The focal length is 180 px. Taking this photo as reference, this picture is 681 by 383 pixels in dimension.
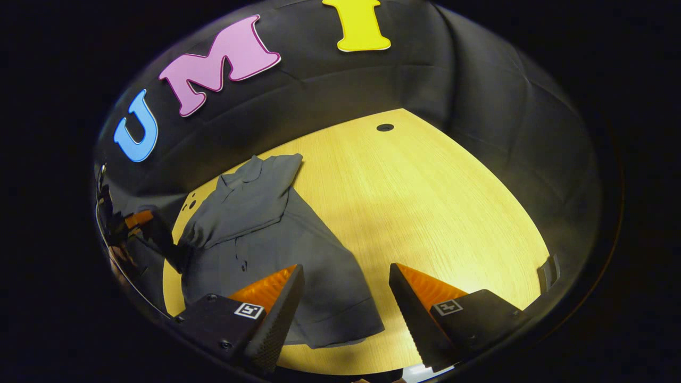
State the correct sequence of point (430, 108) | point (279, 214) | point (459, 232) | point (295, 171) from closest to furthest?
point (459, 232), point (279, 214), point (295, 171), point (430, 108)

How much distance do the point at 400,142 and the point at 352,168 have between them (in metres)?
0.161

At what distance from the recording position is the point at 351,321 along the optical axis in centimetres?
17.2

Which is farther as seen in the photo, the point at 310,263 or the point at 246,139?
the point at 246,139

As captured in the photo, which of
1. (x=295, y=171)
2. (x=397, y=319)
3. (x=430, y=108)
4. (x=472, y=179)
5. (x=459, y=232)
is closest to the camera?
(x=397, y=319)

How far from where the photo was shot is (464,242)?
20.1 centimetres

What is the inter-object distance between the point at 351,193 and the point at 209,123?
0.545 meters

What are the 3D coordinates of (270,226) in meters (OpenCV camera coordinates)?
(-0.152, 0.076, 0.337)

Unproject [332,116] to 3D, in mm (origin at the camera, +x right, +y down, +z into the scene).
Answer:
(-33, -327, 562)

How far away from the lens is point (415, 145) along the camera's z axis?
15.45 inches

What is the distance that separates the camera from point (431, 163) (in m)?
0.333

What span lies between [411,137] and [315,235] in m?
0.381

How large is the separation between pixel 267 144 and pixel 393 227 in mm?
572

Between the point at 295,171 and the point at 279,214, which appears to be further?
the point at 295,171

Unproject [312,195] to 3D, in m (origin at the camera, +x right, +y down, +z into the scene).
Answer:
(-0.066, -0.001, 0.377)

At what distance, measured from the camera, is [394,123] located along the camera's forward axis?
19.84 inches

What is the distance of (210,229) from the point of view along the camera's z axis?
379mm

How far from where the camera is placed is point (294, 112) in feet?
1.634

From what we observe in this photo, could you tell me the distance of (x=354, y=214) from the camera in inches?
12.06

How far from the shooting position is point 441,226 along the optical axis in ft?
0.767

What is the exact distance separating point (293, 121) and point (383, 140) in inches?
12.74

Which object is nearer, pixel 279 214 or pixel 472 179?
pixel 472 179

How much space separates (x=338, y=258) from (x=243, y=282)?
0.203 m
